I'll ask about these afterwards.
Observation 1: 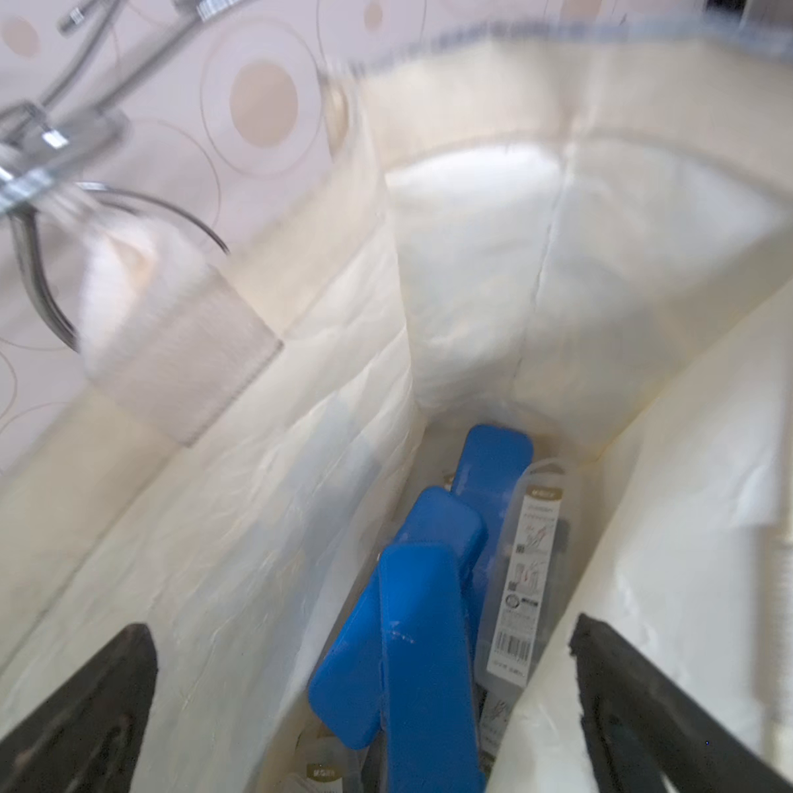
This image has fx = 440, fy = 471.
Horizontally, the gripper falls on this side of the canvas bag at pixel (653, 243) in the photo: left
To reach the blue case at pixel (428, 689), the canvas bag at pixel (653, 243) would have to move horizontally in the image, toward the left.
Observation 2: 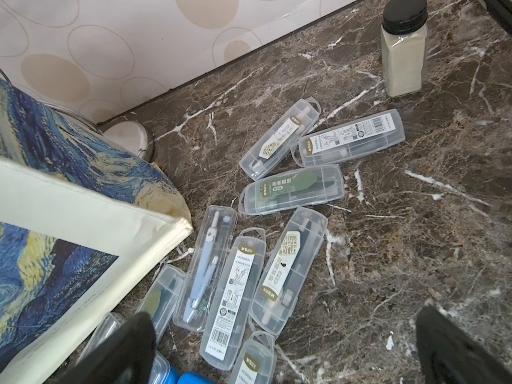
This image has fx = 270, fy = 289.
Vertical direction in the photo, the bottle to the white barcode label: down.
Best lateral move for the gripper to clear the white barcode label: left.
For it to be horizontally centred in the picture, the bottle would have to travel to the left.
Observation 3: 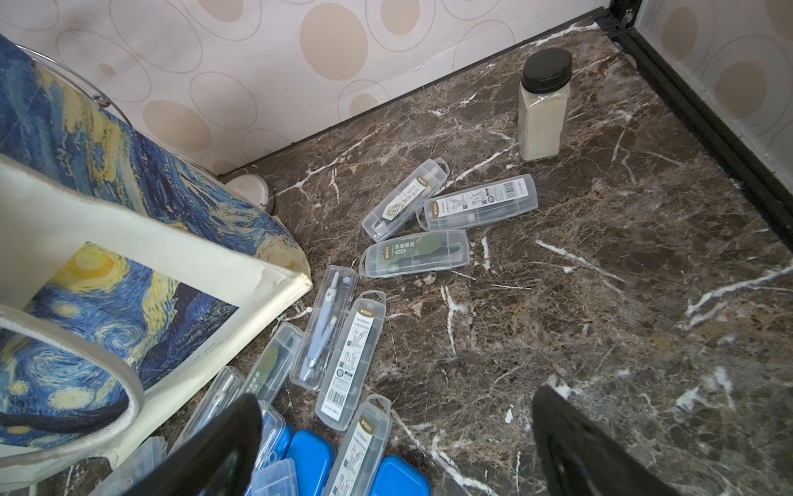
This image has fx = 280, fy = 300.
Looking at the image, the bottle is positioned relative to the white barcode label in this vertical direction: up.
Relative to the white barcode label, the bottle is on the right in the image.
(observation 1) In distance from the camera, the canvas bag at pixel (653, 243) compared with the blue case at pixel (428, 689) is closer.
